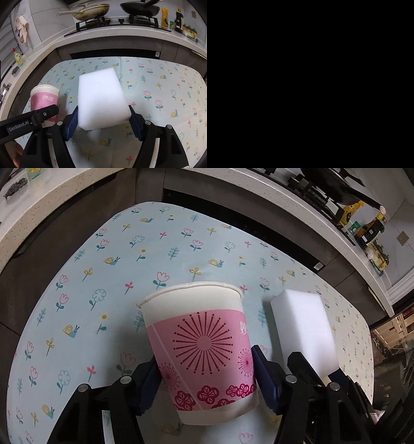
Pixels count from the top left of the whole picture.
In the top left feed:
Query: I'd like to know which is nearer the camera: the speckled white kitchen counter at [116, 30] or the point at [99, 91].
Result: The point at [99, 91]
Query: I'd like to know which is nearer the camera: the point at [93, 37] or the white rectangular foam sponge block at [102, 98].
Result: The white rectangular foam sponge block at [102, 98]
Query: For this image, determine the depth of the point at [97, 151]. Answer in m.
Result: 0.096 m
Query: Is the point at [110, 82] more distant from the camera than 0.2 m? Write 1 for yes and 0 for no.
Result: 0
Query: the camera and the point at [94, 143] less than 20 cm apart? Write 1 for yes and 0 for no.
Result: 1
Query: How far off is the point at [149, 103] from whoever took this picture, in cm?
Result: 13.0 cm
